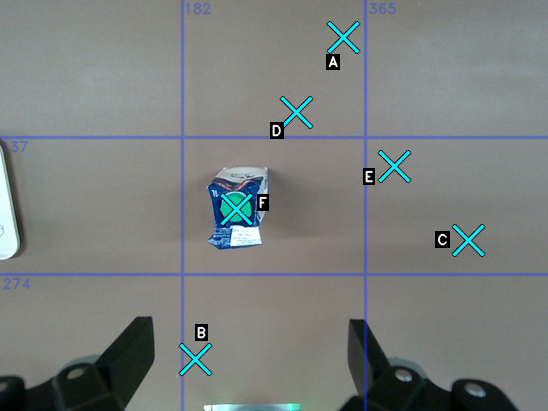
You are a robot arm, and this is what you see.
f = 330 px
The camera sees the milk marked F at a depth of 37 cm.
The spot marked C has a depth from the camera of 59 cm.
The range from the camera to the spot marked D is 54 cm.
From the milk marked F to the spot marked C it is 45 cm.
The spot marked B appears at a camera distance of 64 cm.
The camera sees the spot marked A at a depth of 51 cm.
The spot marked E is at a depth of 56 cm.
